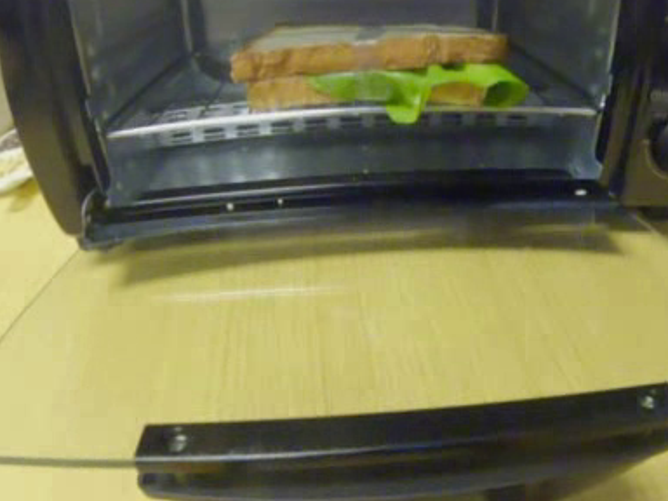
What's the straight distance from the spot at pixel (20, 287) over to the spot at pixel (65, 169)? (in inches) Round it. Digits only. 3
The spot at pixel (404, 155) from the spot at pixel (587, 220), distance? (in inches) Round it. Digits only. 4
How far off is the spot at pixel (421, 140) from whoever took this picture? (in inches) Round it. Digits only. 11
